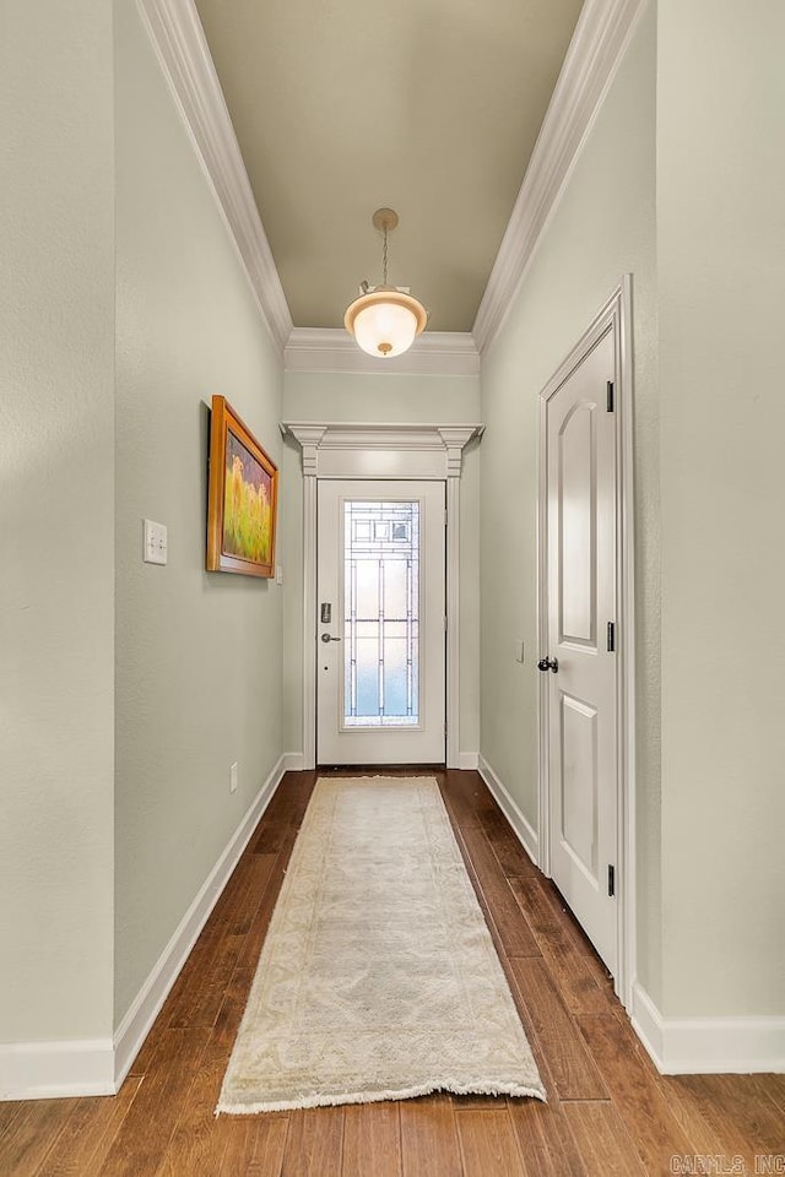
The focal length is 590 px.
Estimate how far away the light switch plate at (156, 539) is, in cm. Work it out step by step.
Endpoints: (155, 521), (155, 565)
Real size: about 12.1 cm
Size in pixels = 565 - 521 = 44 px
Depth = focal length * real size / size in pixels = 590 * 12.1 / 44 = 162.2 cm
